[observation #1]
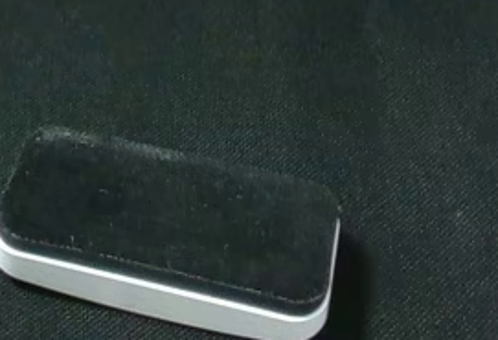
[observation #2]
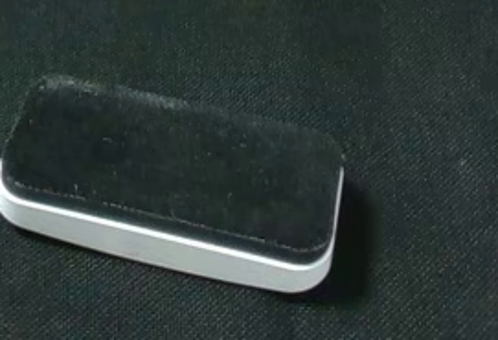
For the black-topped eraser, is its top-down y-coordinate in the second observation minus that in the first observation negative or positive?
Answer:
negative
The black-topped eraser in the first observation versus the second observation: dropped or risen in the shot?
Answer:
dropped
